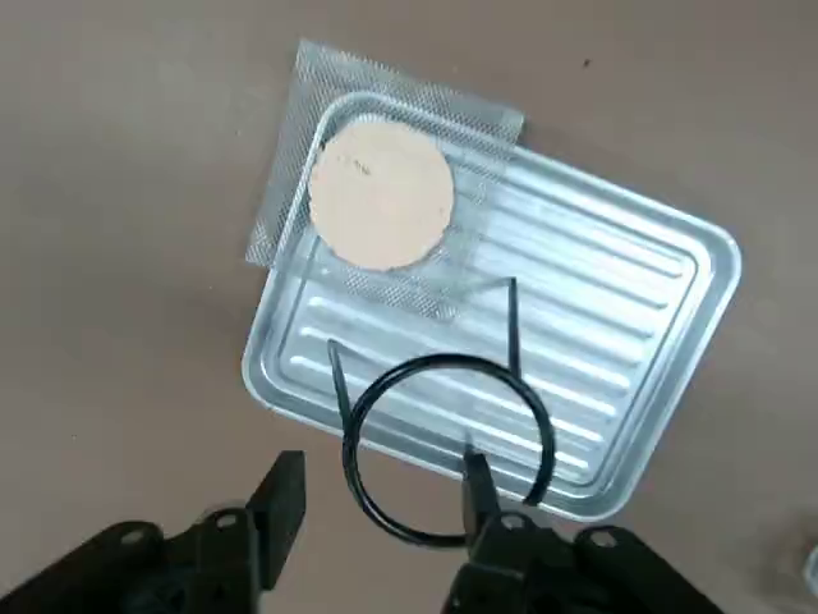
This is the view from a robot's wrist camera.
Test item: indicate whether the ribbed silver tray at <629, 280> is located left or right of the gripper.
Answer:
right
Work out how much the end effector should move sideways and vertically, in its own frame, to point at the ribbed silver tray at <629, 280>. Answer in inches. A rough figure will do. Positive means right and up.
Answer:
5, 2
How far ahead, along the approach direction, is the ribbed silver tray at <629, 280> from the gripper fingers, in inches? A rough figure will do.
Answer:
6
